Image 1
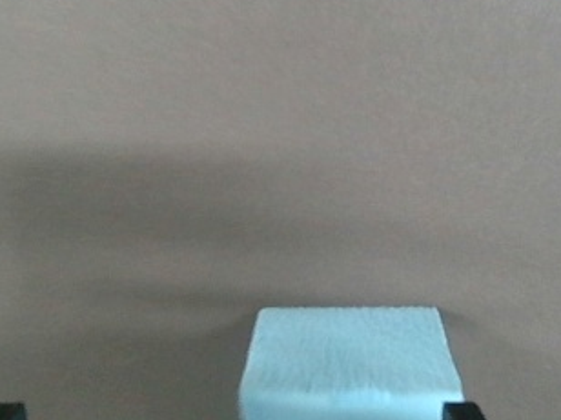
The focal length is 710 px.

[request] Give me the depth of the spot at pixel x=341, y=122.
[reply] roughly 22.7 centimetres
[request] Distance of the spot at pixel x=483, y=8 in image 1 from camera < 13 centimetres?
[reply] no
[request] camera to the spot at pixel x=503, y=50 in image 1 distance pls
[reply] roughly 21.9 centimetres
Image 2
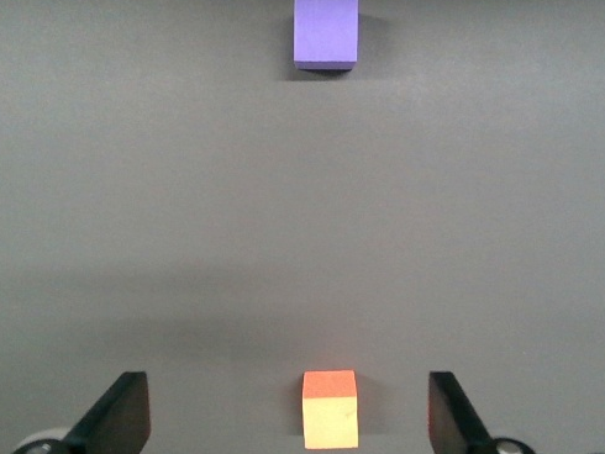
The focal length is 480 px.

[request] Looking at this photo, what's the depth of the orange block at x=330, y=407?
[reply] roughly 52.5 centimetres
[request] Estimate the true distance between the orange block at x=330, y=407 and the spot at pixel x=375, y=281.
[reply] roughly 14.9 centimetres
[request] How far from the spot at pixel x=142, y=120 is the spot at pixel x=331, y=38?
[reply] roughly 22.8 centimetres
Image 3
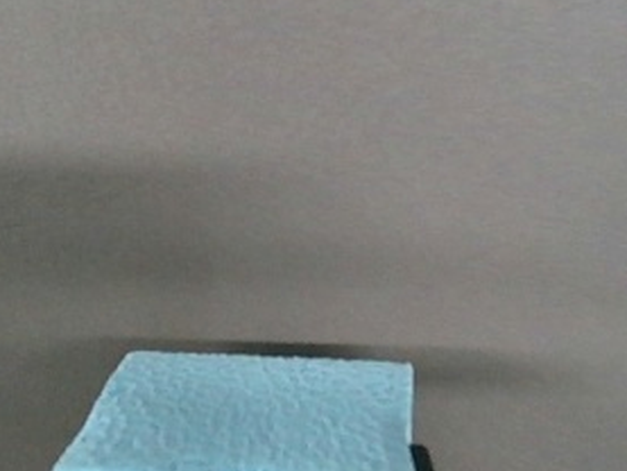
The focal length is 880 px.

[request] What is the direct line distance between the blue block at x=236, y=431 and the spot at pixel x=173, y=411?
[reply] roughly 1.3 centimetres
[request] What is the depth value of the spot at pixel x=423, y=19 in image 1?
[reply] roughly 21.8 centimetres
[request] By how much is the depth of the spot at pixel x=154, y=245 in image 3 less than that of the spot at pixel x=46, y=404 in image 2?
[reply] 40.0 centimetres
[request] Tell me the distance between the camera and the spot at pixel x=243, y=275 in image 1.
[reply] roughly 24.0 centimetres
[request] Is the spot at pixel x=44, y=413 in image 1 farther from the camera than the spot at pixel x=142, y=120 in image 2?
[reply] no
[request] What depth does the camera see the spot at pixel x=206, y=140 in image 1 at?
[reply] roughly 23.0 centimetres
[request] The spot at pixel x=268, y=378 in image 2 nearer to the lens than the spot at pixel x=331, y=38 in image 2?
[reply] no
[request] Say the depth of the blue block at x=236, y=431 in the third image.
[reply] roughly 14.1 centimetres
